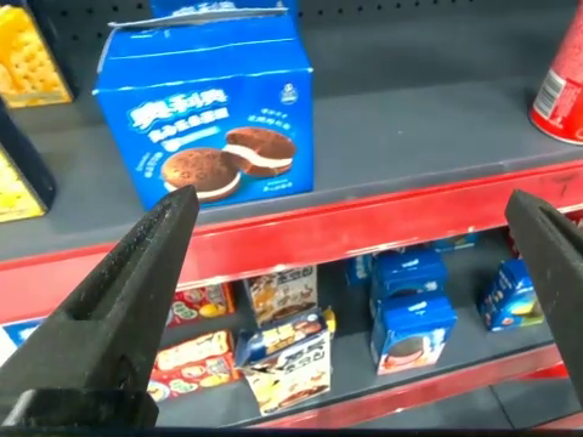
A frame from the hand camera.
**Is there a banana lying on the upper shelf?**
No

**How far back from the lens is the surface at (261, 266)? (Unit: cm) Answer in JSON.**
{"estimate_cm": 26.6}

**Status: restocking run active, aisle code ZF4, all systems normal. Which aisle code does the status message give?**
ZF4

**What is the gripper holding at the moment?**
Nothing

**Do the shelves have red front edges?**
Yes, the front edges of the shelves are red.

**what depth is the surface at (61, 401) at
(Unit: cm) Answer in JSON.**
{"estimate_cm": 6.5}

